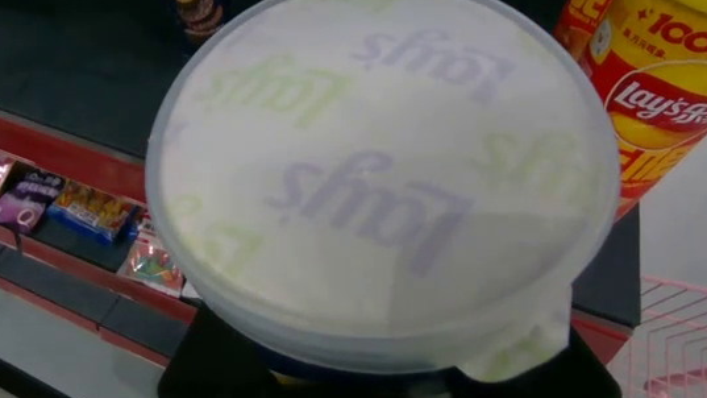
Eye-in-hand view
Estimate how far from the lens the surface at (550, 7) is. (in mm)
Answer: Roughly 440 millimeters.
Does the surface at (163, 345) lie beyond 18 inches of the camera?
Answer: Yes.
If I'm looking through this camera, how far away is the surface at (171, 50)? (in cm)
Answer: Roughly 45.7 centimeters.
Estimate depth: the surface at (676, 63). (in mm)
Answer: Roughly 175 millimeters.
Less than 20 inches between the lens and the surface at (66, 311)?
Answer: No.
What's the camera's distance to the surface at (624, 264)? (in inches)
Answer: Roughly 12.7 inches.
